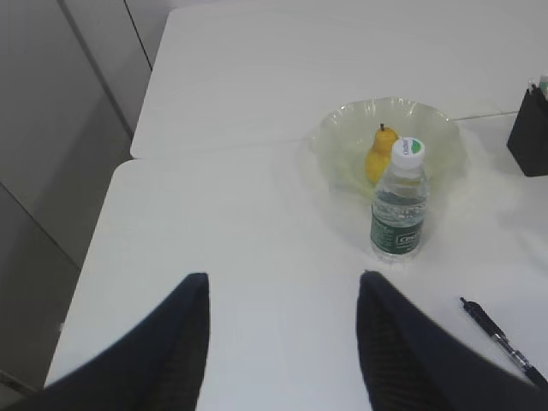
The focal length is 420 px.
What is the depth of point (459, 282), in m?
0.507
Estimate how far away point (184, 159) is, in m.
0.728
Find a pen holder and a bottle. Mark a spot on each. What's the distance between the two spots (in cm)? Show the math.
Pen holder: at (527, 141), depth ≈ 59.0 cm
Bottle: at (400, 200), depth ≈ 45.3 cm
Gap in the image plane ≈ 23.0 cm
Depth gap = 59.0 - 45.3 = 13.7 cm
Total distance = √(gap in the image plane² + depth gap²) = √(23.0² + 13.7²) = 26.8 cm
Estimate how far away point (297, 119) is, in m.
0.763
